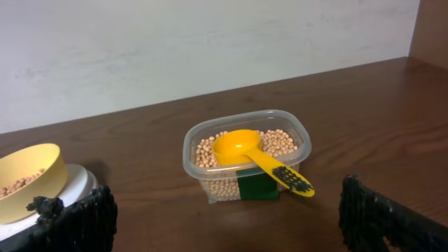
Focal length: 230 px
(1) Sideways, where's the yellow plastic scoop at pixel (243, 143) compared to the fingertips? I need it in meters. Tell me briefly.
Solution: Maybe 0.028 m to the right.
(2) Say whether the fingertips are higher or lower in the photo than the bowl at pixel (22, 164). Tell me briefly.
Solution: The fingertips are lower in the photo.
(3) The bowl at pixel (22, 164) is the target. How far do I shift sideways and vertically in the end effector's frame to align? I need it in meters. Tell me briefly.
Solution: Shift 0.304 m to the left and 0.125 m down.
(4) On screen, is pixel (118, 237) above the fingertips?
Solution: No.
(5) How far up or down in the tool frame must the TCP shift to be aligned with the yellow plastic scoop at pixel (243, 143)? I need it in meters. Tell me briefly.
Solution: It's 0.083 m down in the gripper's frame.
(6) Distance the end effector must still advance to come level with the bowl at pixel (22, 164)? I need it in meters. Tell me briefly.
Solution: Something like 0.212 m.
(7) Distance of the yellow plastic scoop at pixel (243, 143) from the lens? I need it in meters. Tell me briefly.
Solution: The depth is 0.315 m.
